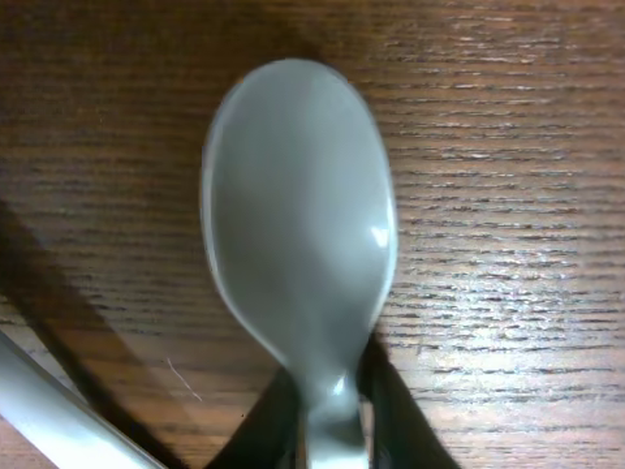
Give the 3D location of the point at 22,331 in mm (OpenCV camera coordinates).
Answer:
(-63, 21, 92)

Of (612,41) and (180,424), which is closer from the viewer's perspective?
(612,41)

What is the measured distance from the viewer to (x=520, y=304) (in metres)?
0.089

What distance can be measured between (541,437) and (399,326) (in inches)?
2.01

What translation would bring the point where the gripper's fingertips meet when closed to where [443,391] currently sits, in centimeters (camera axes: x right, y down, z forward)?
(2.9, 0.2, 0.3)

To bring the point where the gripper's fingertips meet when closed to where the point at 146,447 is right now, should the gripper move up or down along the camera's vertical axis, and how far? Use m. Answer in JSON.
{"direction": "down", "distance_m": 0.019}

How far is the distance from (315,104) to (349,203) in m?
0.018

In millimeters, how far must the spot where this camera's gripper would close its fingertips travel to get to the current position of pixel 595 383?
64

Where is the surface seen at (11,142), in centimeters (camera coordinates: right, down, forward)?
(-5.4, -1.7, 7.7)

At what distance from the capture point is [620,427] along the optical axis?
0.336 ft

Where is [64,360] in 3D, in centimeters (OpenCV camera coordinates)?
(-5.5, 2.8, 9.5)

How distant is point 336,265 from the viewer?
0.266 feet

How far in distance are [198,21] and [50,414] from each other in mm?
82

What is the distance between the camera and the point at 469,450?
10.6 cm

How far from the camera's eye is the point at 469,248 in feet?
0.275

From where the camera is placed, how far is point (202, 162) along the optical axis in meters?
0.077

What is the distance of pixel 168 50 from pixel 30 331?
0.067 metres

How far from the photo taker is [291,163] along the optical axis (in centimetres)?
7.4

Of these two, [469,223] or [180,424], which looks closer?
[469,223]

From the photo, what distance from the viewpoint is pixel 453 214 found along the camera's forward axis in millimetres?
81

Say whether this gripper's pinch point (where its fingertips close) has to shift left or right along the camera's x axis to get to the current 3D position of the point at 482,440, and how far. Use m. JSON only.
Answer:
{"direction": "right", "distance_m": 0.040}

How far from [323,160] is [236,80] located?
0.066 feet

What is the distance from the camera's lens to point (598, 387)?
0.097 metres
